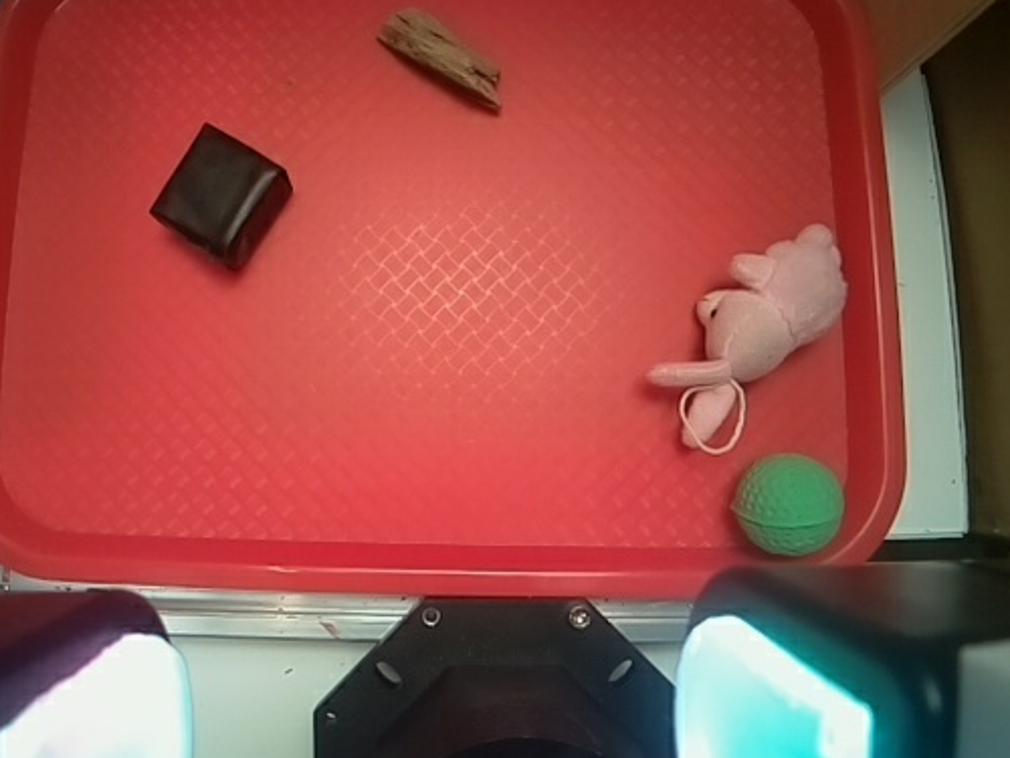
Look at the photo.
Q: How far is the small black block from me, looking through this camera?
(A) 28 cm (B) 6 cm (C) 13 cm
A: (A) 28 cm
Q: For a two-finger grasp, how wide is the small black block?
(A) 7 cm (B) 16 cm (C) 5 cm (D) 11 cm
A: (C) 5 cm
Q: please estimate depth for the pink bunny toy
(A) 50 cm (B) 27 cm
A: (B) 27 cm
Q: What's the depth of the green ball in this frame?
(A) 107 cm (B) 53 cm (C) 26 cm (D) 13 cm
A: (C) 26 cm
